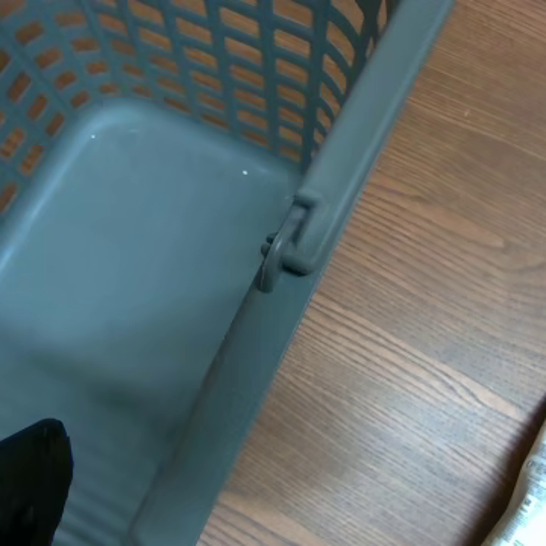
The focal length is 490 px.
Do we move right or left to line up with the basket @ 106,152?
I'm going with left.
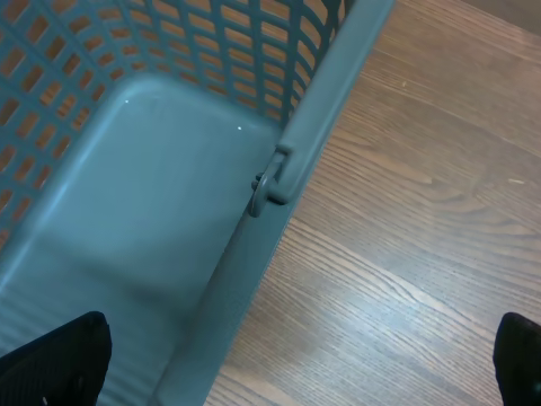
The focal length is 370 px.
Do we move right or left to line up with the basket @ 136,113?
I'm going with left.
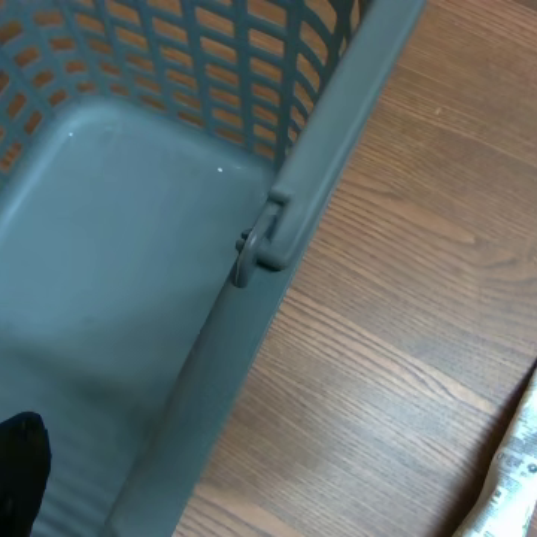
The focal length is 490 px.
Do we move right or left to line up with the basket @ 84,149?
I'm going with left.
